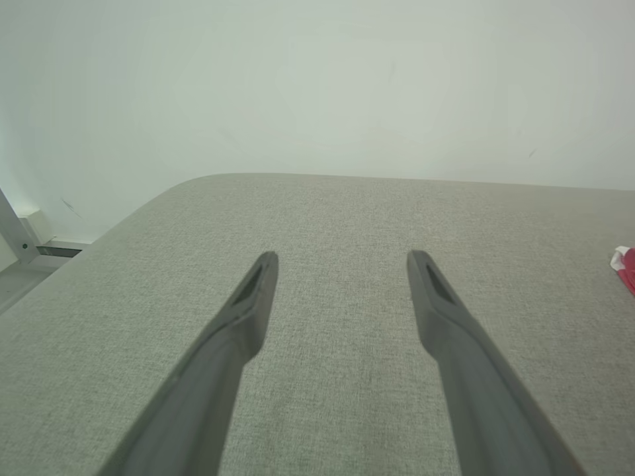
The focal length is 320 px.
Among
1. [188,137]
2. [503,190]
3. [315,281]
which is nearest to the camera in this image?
[315,281]

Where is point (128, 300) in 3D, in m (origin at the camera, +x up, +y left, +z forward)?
(-0.053, 0.160, 0.279)

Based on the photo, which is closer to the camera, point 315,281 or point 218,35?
point 315,281

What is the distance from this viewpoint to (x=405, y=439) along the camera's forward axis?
0.559 feet

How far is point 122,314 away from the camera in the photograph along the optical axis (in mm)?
266

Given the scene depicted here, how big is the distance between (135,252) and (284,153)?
410mm

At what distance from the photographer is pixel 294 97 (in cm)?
62.7

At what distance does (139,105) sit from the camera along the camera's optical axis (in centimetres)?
70.2

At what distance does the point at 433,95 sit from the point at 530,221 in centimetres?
33.8

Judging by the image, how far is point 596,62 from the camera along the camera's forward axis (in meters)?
0.49

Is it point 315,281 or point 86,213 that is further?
point 86,213

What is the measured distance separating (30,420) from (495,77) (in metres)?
0.71

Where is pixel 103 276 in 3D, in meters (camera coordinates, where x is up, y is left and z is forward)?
(-0.037, 0.204, 0.315)

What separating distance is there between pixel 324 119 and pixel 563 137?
0.45m

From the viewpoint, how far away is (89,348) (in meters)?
0.24

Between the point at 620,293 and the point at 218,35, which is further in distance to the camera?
the point at 218,35

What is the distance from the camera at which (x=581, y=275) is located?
0.25 metres

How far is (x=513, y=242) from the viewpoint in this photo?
0.30 m

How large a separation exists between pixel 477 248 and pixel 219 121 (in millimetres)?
580

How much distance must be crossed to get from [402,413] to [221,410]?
149mm

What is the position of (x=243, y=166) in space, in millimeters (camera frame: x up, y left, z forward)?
(154, 159, 717)

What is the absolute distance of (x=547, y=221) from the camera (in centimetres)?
33.2

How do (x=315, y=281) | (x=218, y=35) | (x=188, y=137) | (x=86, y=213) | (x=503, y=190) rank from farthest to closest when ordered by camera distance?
1. (x=86, y=213)
2. (x=188, y=137)
3. (x=218, y=35)
4. (x=503, y=190)
5. (x=315, y=281)
